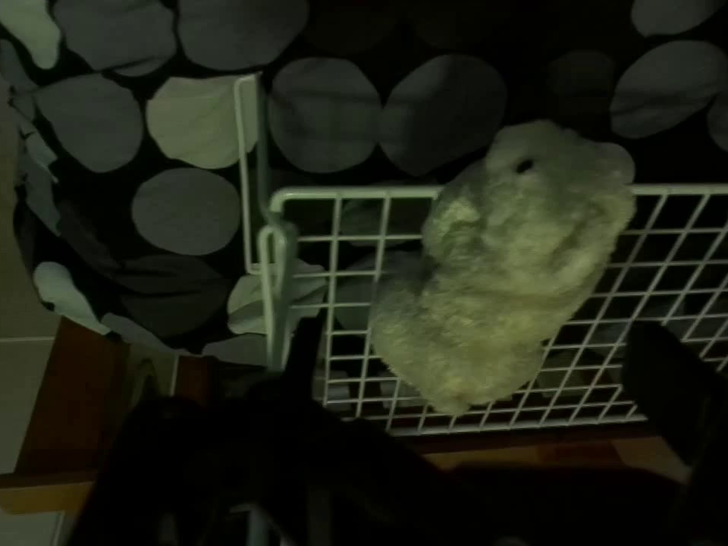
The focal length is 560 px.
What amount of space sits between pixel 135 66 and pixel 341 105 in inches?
5.68

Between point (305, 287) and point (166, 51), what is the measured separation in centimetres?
24.7

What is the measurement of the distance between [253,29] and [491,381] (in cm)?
26.8

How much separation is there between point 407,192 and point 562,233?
9.4cm

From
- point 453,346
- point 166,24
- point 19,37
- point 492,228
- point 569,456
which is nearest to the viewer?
point 492,228

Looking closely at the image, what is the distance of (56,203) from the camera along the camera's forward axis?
0.60 meters

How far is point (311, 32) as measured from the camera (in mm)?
376

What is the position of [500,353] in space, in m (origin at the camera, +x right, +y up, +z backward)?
(0.070, -0.041, -0.284)

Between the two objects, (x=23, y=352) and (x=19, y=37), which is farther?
(x=23, y=352)

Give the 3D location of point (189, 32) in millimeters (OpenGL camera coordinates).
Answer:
(-113, 156, -362)

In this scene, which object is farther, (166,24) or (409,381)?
(166,24)

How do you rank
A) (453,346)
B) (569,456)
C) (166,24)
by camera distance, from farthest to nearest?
(569,456), (166,24), (453,346)

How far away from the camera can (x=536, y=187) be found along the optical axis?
238 mm

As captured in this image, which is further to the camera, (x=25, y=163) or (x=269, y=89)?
(x=25, y=163)

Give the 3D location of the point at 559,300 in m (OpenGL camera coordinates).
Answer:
(0.093, -0.013, -0.264)

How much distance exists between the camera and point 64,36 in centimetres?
37.6

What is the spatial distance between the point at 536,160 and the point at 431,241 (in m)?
0.08

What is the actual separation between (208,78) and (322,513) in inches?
14.60

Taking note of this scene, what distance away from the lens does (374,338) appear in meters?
0.33

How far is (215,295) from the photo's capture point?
1.850ft

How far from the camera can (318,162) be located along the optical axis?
0.45 m

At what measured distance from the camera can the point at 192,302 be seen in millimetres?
559

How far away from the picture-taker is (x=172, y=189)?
47.3cm
